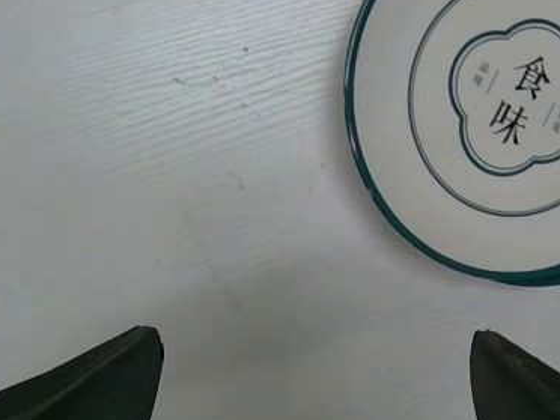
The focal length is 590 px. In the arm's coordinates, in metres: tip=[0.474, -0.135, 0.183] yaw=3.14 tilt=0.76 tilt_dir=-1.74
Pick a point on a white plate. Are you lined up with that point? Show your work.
White plate: pixel (520, 68)
Going straight down, the gripper lands at: (276, 265)
Offset right in the image ≈ 0.120 m
Offset up in the image ≈ 0.099 m
Image right, in the arm's axes = (cos(yaw), sin(yaw)) = (cos(3.14), sin(3.14)) = (-1.000, 0.002)
Image up, in the arm's axes = (-sin(yaw), cos(yaw)) = (-0.002, -1.000)
Move = offset right × image right + offset up × image up = 0.120 × (-1.000, 0.002) + 0.099 × (-0.002, -1.000) = (-0.120, -0.099) m
Goal = tip + move = (0.474, -0.135) + (-0.120, -0.099) = (0.354, -0.234) m
Distance to move = √((-0.120)² + (-0.099)²) = 0.156 m
Lined up (within 0.02 m)? 0.156 ≥ 0.02, so no
